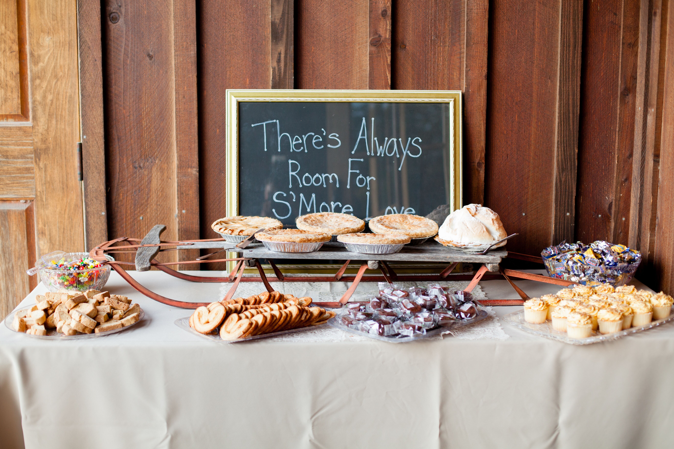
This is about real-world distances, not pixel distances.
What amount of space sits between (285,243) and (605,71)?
200 centimetres

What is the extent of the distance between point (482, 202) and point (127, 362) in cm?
189

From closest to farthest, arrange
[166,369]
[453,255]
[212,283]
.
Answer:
[166,369], [453,255], [212,283]

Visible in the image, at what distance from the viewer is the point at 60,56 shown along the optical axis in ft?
7.69

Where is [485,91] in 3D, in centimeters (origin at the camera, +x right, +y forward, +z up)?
(80, 242, 71)

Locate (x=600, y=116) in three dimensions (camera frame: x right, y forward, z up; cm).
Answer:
(144, 247, 59)

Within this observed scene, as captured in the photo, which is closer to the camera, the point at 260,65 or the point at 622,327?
the point at 622,327

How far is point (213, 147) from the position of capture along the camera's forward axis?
246cm

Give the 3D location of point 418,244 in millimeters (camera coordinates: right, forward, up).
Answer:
(377, 2084, -94)

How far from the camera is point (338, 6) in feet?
7.84

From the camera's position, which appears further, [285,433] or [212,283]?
[212,283]

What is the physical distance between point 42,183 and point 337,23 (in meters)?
1.80

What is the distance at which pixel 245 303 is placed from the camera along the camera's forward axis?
1711 millimetres

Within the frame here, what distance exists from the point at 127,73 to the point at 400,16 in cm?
149

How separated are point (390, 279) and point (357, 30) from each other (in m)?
1.33

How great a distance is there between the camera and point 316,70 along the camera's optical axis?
95.6 inches

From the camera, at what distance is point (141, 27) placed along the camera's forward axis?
2367 millimetres

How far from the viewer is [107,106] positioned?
7.86 ft

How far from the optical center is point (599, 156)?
2.49m

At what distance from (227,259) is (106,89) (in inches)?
48.5

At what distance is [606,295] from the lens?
1795mm

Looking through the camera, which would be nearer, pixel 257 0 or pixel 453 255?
pixel 453 255

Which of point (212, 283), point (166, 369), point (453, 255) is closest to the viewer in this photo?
point (166, 369)
